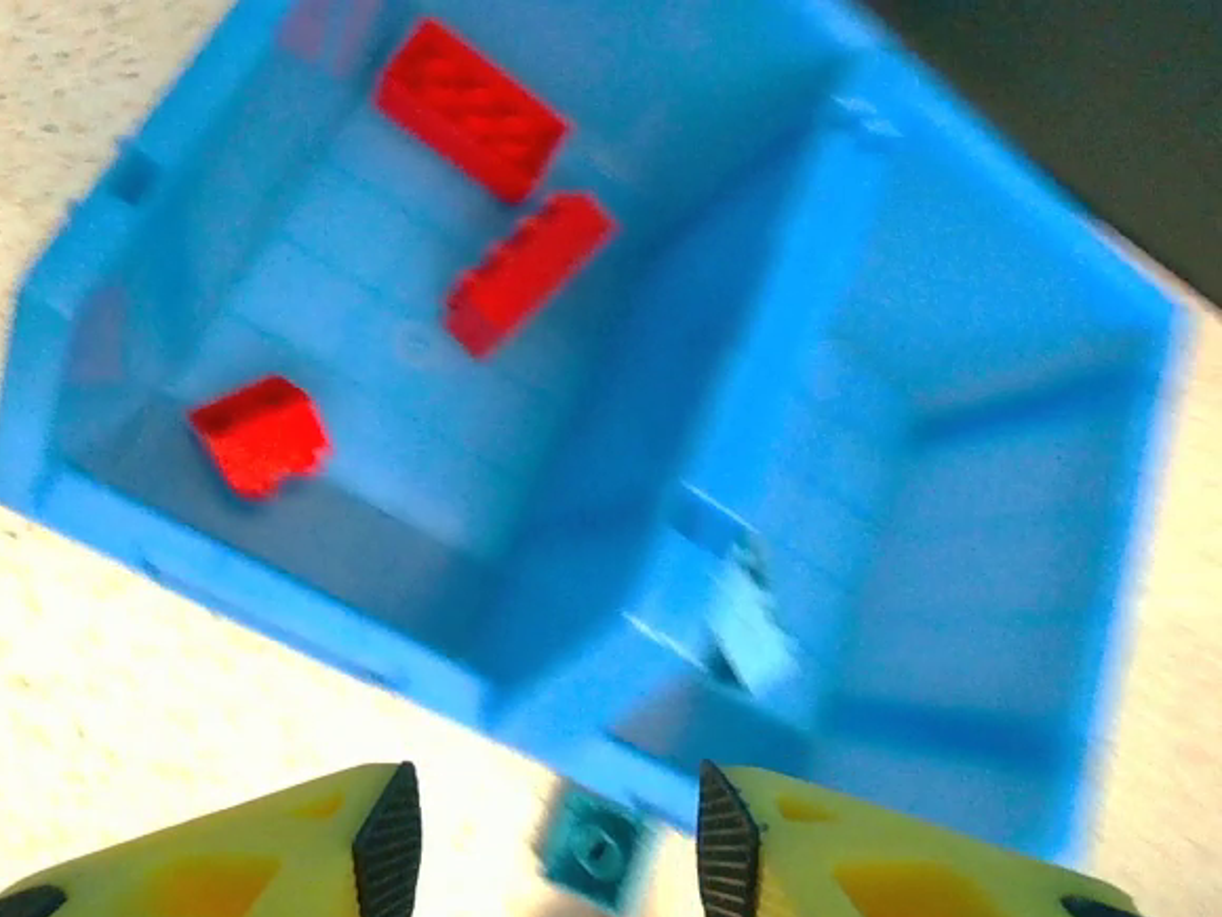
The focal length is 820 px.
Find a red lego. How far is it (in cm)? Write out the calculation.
Pixel: (443, 89)
Opposite edges: (397, 57), (545, 168)
Size in the image = sqrt((545 - 397)^2 + (168 - 57)^2) = 185 px
True size: about 6.4 cm
Distance = focal length * true size / size in the image = 820 * 6.4 / 185 = 28.4 cm
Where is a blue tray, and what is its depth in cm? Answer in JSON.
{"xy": [784, 504], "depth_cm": 34.5}
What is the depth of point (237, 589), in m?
0.212
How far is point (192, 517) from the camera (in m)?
0.256
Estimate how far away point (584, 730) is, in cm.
22.1
